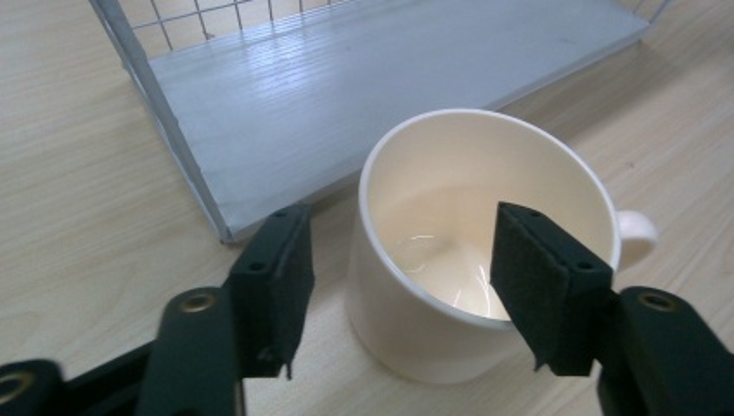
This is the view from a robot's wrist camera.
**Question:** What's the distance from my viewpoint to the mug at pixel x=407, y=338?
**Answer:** 128 mm

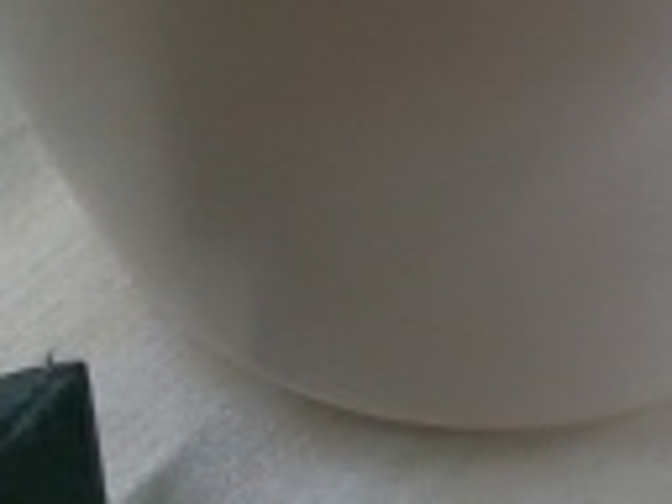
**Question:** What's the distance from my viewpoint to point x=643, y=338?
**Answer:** 88 mm

